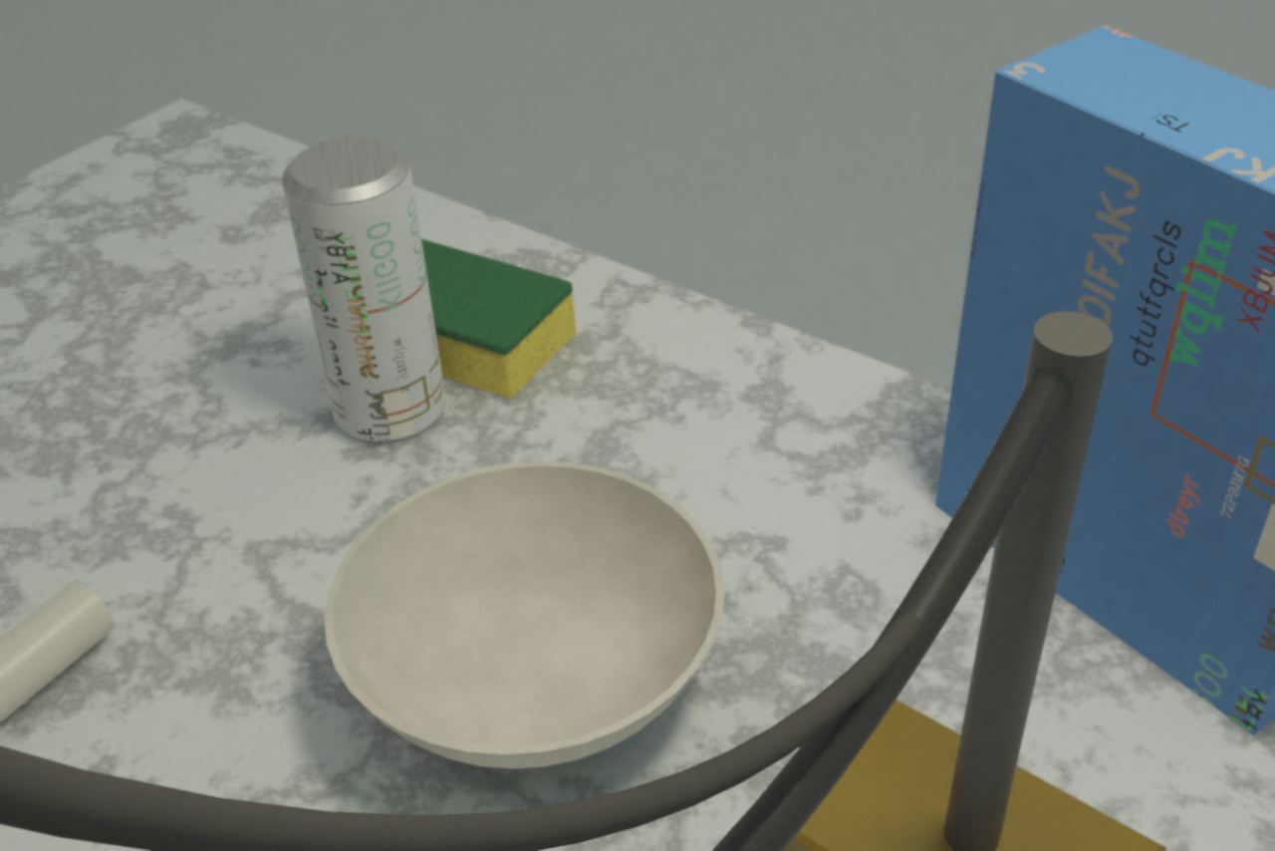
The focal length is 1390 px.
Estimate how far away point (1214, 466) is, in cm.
46.7
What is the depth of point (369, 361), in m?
0.61
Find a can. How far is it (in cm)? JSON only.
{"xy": [367, 286], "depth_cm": 59.0}
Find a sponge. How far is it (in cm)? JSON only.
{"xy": [495, 318], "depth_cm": 66.8}
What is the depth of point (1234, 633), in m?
0.49
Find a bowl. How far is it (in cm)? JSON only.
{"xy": [525, 612], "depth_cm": 55.8}
